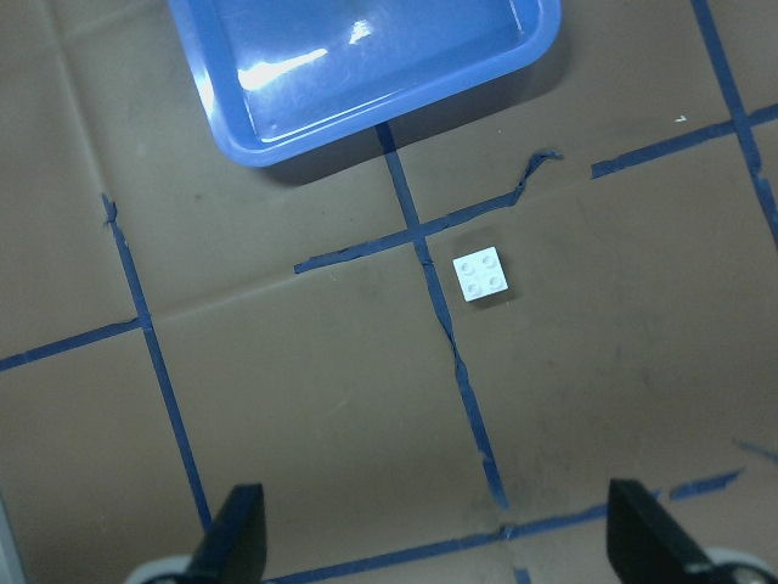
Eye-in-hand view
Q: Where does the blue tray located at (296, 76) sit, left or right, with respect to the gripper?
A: left
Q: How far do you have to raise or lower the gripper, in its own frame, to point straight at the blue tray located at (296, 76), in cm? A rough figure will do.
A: up: 20 cm
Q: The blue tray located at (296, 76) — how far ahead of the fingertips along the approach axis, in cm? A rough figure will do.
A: 30 cm
